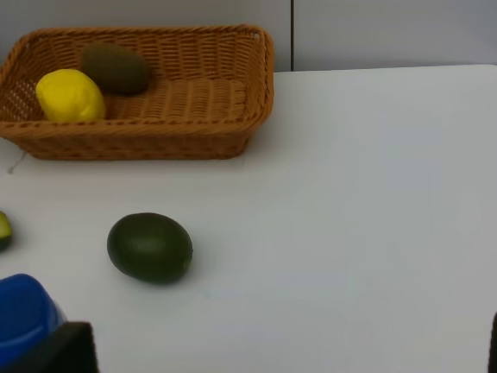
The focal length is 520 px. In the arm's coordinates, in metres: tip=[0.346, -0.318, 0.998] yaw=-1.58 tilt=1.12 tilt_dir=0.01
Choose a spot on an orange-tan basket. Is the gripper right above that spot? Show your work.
Orange-tan basket: pixel (138, 138)
Where the gripper would land: below the image
Gap right in the image ≈ -0.137 m
Gap up in the image ≈ 0.344 m
Image right, in the arm's axes = (cos(yaw), sin(yaw)) = (cos(-1.58), sin(-1.58)) = (-0.009, -1.000)
Image up, in the arm's axes = (-sin(yaw), cos(yaw)) = (1.000, -0.009)
Move = gap right * image right + gap up * image up = -0.137 * (-0.009, -1.000) + 0.344 * (1.000, -0.009) = (0.345, 0.134) m
Target = tip + move = (0.346, -0.318) + (0.345, 0.134) = (0.691, -0.184) m
Distance to move = sqrt(0.345^2 + 0.134^2) = 0.370 m
Lined up (within 0.02 m)? 0.370 >= 0.02, so no
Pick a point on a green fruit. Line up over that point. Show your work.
Green fruit: pixel (150, 249)
Where the gripper would land: below the image
Gap right in the image ≈ -0.104 m
Gap up in the image ≈ 0.202 m
Image right, in the arm's axes = (cos(yaw), sin(yaw)) = (cos(-1.58), sin(-1.58)) = (-0.009, -1.000)
Image up, in the arm's axes = (-sin(yaw), cos(yaw)) = (1.000, -0.009)
Move = gap right * image right + gap up * image up = -0.104 * (-0.009, -1.000) + 0.202 * (1.000, -0.009) = (0.203, 0.102) m
Target = tip + move = (0.346, -0.318) + (0.203, 0.102) = (0.549, -0.216) m
Distance to move = sqrt(0.203^2 + 0.102^2) = 0.227 m
Lined up to begin with (within 0.02 m)? 0.227 >= 0.02, so no
